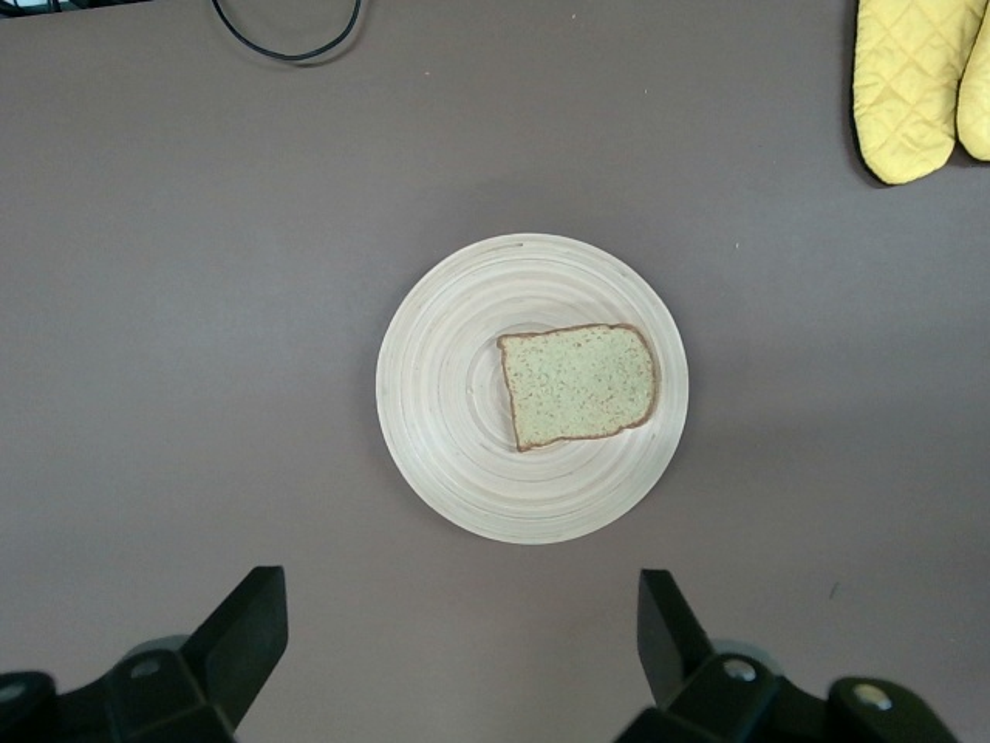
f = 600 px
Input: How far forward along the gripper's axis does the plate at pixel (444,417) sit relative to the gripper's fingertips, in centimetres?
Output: 44.3 centimetres
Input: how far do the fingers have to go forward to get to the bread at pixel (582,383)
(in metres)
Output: 0.425 metres
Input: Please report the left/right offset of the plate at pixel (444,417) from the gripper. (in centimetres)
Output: left 4.6 centimetres
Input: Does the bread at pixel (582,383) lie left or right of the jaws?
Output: right
